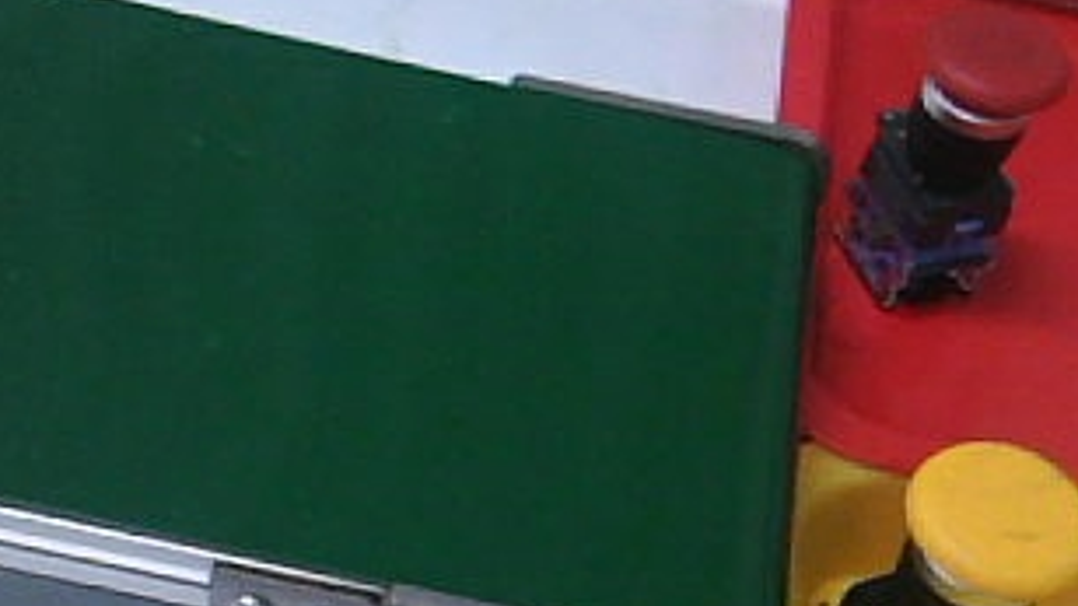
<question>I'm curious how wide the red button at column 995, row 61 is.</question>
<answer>35 mm</answer>
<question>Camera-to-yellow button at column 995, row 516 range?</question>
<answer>344 mm</answer>
